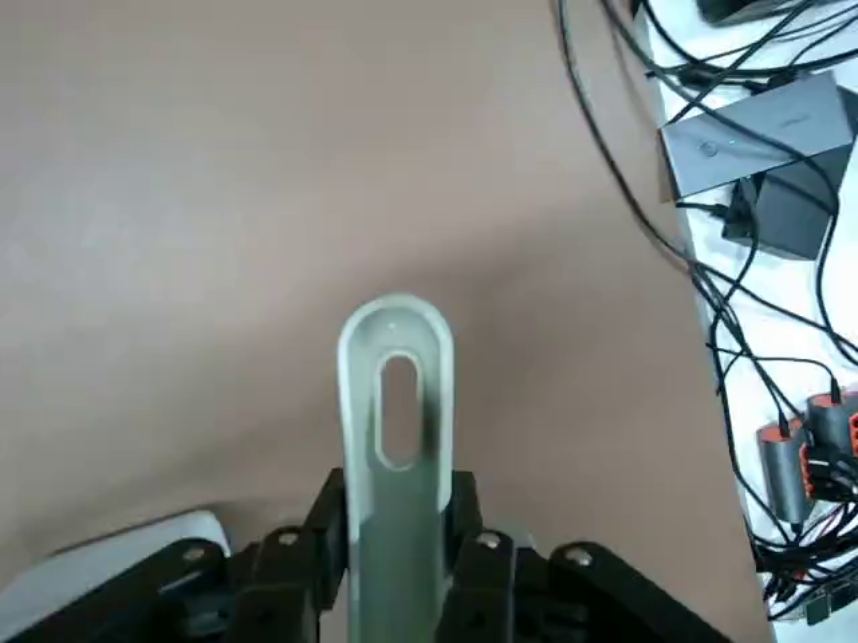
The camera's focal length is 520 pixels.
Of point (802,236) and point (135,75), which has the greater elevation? It's point (802,236).
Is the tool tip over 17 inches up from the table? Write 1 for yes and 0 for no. 0.
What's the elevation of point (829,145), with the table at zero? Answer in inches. Its height is 2.3 inches.
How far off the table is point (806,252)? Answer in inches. It's 0.8 inches up.
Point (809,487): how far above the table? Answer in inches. It's 1.1 inches up.
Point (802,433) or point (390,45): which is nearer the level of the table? It's point (390,45).
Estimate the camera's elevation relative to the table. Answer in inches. It's 16.3 inches up.
